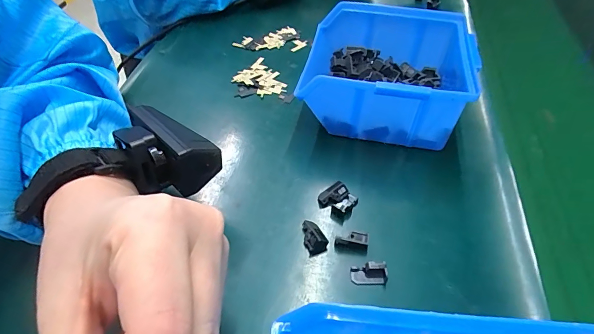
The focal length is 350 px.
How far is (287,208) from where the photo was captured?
0.838 ft

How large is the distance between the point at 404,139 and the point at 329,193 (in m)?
0.083

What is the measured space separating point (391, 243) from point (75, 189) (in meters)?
0.193

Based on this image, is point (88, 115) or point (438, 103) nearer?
point (88, 115)

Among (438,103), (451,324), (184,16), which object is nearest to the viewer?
(451,324)

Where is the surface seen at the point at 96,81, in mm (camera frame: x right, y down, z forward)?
(-145, -62, 247)

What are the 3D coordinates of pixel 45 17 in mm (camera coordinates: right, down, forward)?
(-206, -123, 277)

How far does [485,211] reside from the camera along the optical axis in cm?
24.8

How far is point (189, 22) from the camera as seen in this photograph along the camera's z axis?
0.428 meters

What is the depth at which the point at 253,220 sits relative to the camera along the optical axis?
0.246 metres

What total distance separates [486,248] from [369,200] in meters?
0.081

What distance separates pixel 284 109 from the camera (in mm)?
326

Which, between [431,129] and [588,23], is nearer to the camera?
[431,129]

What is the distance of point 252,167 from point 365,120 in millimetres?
98

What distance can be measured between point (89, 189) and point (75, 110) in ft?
0.207

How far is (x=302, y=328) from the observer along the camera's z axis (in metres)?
0.156

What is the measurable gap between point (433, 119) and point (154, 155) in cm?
19.6

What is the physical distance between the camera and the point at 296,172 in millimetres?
276

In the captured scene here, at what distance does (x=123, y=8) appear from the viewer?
555mm

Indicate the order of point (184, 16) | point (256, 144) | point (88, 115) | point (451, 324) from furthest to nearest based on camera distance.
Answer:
1. point (184, 16)
2. point (256, 144)
3. point (88, 115)
4. point (451, 324)

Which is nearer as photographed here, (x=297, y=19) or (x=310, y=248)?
(x=310, y=248)

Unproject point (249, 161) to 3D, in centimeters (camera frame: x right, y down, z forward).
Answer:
(-3.9, -0.5, 28.7)

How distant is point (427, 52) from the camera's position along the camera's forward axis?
1.100ft
